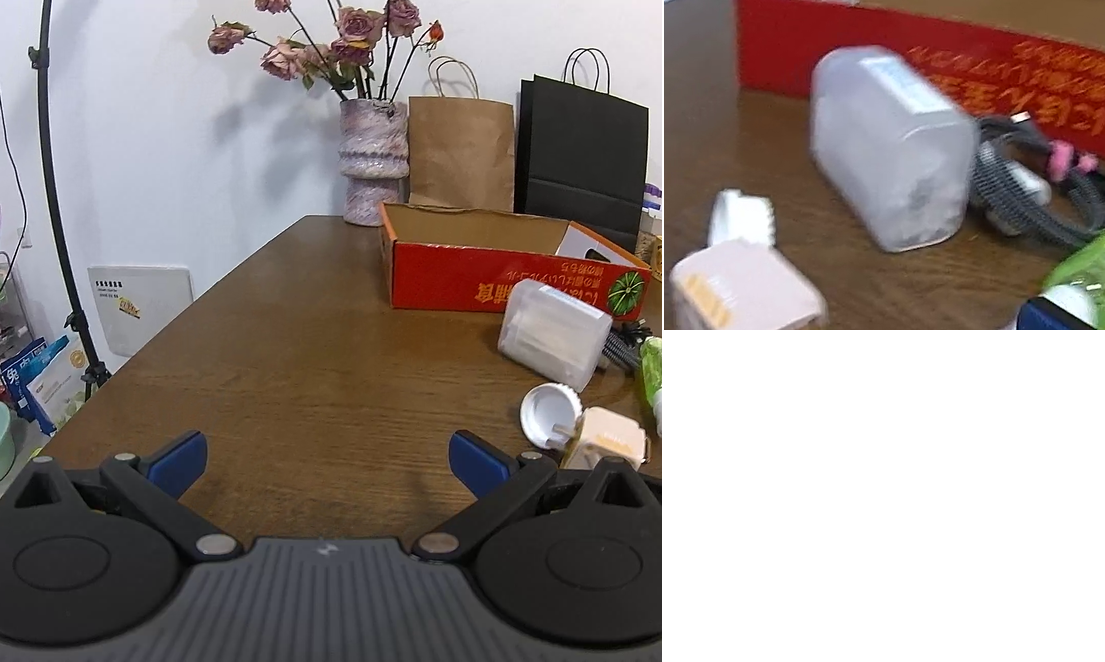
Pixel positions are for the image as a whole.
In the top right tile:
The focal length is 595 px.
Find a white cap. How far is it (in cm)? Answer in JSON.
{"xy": [741, 220], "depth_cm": 21.1}
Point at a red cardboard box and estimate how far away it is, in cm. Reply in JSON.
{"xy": [984, 70], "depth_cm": 34.9}
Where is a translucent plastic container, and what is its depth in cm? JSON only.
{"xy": [886, 144], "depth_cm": 24.1}
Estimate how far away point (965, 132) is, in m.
0.238
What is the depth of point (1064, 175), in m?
0.307
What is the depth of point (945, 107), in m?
0.241
